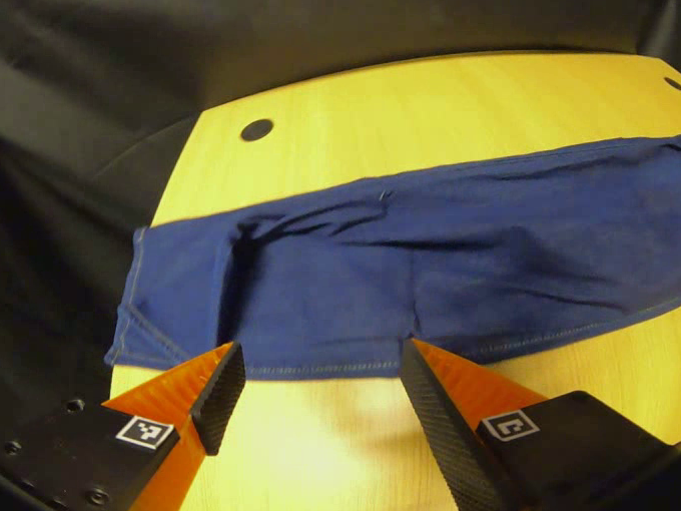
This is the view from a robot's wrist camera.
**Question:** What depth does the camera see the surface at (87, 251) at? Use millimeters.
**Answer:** 517 millimeters

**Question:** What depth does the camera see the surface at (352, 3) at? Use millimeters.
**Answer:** 270 millimeters

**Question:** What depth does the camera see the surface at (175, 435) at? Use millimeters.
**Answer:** 68 millimeters

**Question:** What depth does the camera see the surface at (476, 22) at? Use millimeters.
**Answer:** 294 millimeters

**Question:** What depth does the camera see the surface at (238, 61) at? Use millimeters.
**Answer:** 329 millimeters

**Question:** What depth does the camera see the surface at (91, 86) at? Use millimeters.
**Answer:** 297 millimeters

